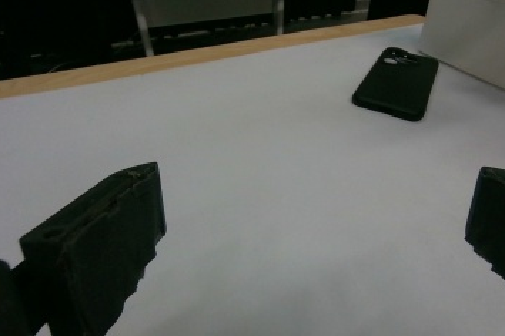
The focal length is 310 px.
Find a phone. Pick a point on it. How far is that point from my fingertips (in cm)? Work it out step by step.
Where the fingertips would meet: pixel (315, 183), depth: about 11.2 cm
Phone: pixel (398, 84), depth: about 35.6 cm
Forward = object depth - fingertip depth = 35.6 - 11.2 = 24.4 cm
Right of the fingertips: about 12.0 cm
Down from the fingertips: about -10.0 cm
Distance = sqrt(forward^2 + right^2 + down^2) = sqrt(24.4^2 + 12.0^2 + (-10.0)^2) = 29.0 cm
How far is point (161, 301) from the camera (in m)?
0.169
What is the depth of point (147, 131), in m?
0.281
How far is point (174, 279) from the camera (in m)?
0.179
